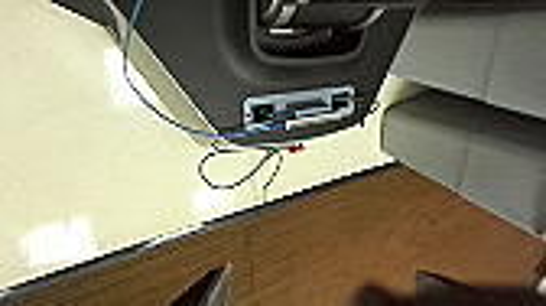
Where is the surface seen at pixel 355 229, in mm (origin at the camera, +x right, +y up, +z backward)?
(375, -345, -1331)

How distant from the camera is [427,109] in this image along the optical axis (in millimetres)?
1078

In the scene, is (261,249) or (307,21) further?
(261,249)

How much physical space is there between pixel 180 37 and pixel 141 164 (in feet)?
1.55

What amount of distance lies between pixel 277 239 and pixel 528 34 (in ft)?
3.06

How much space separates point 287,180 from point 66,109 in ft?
2.15

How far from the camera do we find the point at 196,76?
0.40 metres

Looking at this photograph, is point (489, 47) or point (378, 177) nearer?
point (489, 47)

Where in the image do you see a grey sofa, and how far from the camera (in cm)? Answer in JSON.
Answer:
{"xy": [479, 141], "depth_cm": 86.0}

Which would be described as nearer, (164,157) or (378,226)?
(164,157)

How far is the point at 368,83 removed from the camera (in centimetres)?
55.8

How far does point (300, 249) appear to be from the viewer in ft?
3.89

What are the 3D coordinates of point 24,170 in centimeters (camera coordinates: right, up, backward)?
(-55.0, -4.0, -65.2)

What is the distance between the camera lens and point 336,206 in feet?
3.93

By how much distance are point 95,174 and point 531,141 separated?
1.13m

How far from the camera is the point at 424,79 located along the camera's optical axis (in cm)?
96.4

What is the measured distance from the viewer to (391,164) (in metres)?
1.30

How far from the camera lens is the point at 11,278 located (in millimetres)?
700
